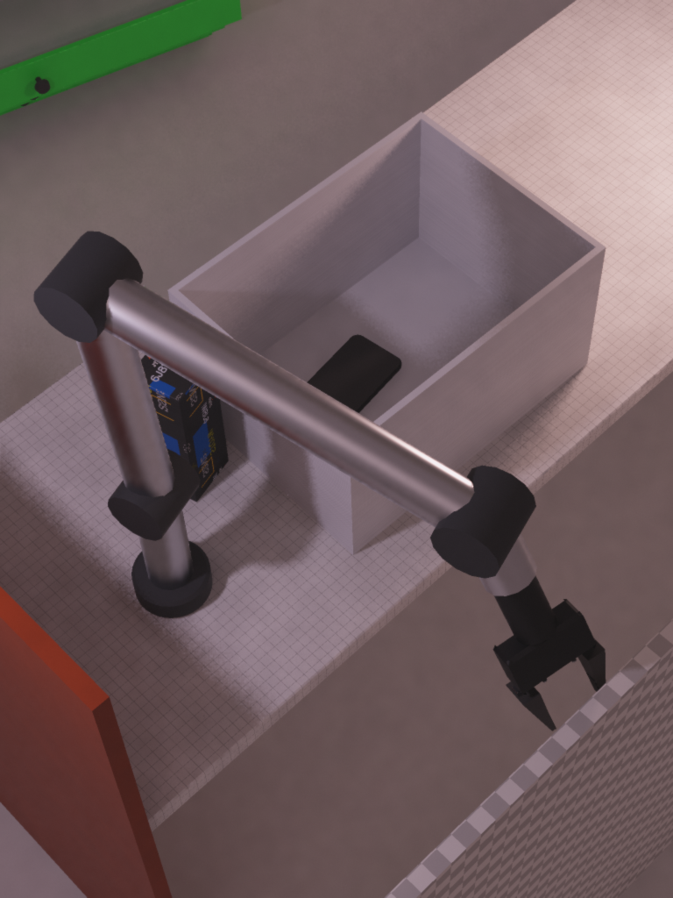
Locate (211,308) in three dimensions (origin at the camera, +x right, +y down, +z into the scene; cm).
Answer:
(-14.6, -16.5, 198.6)

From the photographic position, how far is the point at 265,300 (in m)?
2.061

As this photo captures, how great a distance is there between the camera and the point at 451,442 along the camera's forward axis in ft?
6.456

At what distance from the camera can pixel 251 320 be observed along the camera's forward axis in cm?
206.7

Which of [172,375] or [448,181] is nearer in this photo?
[172,375]

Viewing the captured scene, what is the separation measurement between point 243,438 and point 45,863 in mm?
799

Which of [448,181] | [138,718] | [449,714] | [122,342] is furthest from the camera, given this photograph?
[449,714]

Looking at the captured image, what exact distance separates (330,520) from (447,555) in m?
0.452

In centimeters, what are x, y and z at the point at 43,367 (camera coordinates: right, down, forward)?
(-50.7, -14.2, 293.7)

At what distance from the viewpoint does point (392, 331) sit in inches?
84.54

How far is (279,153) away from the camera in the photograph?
320.4 centimetres

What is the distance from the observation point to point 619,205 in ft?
7.411

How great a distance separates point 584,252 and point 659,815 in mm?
758

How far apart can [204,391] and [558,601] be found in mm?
957

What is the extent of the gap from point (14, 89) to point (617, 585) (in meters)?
1.359

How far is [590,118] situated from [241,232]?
3.002ft

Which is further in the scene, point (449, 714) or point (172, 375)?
point (449, 714)

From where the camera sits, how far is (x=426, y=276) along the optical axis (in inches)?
86.44

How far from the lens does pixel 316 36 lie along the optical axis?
3.379 meters

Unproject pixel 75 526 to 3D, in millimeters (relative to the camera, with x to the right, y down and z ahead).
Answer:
(-307, 91, 2001)

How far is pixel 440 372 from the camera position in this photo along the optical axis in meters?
1.840

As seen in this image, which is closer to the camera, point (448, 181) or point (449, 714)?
point (448, 181)

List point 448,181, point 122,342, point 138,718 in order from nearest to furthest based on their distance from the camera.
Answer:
point 122,342 → point 138,718 → point 448,181
